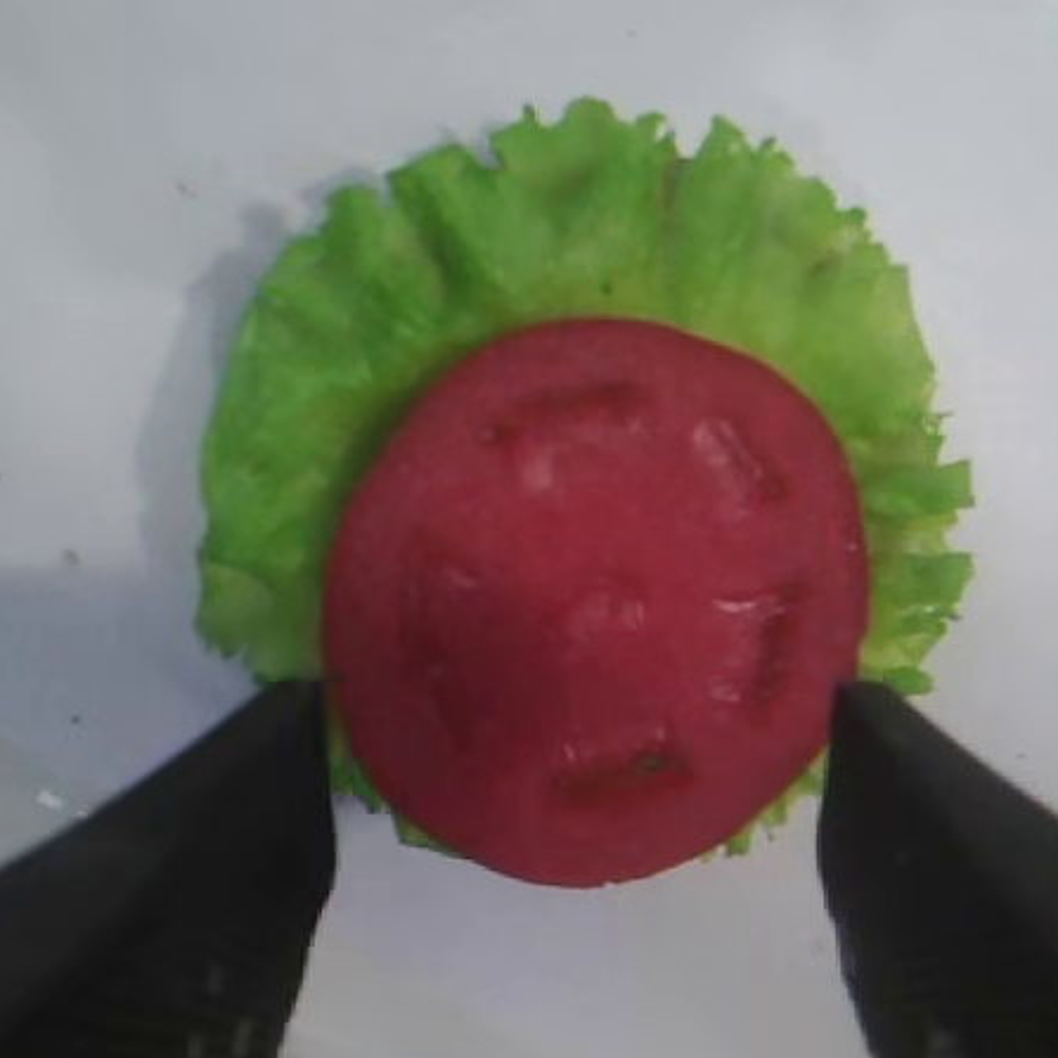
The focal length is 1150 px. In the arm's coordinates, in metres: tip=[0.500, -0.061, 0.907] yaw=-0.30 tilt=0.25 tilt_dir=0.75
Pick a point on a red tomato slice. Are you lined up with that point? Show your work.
Red tomato slice: pixel (592, 604)
Going straight down, the gripper lands at: (548, 673)
Offset right in the picture ≈ 0.007 m
Offset up in the picture ≈ 0.009 m
Picture right, in the arm's axes = (cos(yaw), sin(yaw)) = (cos(-0.30), sin(-0.30)) = (0.955, -0.296)
Picture up, in the arm's axes = (-sin(yaw), cos(yaw)) = (0.296, 0.955)
Move = offset right × picture right + offset up × picture up = 0.007 × (0.955, -0.296) + 0.009 × (0.296, 0.955) = (0.009, 0.007) m
New position = tip + move = (0.500, -0.061) + (0.009, 0.007) = (0.509, -0.054) m
Length of the move = √(0.009² + 0.007²) = 0.011 m
Lined up (within 0.02 m)? 0.011 < 0.02, so yes
